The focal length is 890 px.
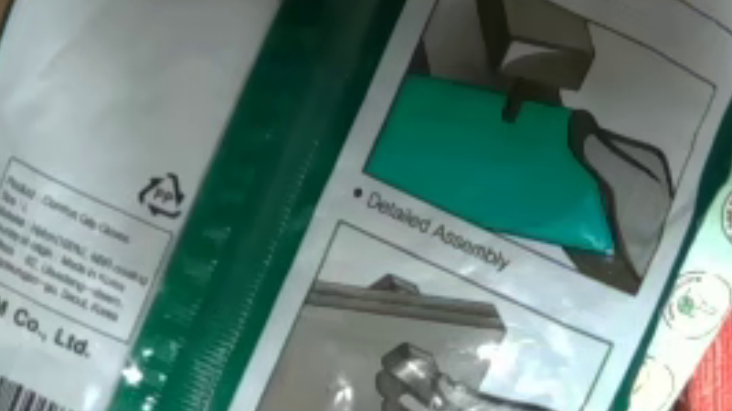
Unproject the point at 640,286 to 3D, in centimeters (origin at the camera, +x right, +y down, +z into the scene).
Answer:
(4.6, 1.3, 14.8)

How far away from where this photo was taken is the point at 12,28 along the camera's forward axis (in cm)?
16.7

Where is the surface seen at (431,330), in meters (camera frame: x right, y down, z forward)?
(0.011, 0.021, 0.152)

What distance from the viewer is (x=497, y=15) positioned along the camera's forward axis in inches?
5.68

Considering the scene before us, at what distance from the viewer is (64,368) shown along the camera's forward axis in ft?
0.536

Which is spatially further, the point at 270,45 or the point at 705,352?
the point at 705,352

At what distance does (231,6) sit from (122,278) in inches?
2.04

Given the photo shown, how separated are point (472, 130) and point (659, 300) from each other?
4.3 cm

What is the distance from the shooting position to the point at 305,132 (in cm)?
15.2

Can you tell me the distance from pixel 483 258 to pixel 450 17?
1.59 inches

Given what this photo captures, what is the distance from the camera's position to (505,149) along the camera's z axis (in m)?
0.146

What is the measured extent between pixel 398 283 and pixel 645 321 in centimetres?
4.2

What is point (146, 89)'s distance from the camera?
0.157 metres

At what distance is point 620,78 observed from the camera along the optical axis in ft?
0.473

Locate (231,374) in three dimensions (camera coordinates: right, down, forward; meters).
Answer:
(-0.023, 0.030, 0.158)

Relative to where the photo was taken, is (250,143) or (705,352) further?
(705,352)

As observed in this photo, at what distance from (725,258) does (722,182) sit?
0.047 feet

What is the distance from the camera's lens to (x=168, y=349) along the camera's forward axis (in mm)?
160

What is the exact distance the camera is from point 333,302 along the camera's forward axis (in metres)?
0.154
